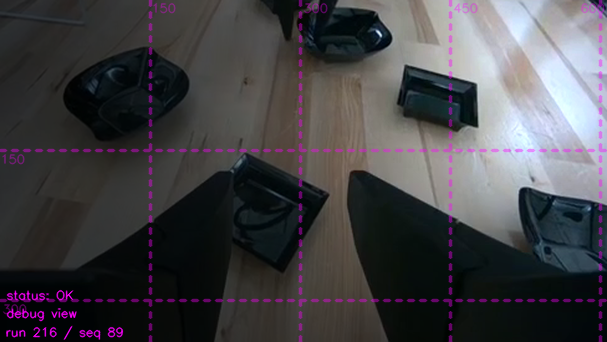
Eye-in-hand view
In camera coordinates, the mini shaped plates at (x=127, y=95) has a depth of 30 cm.
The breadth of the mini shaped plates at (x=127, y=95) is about 8 cm.
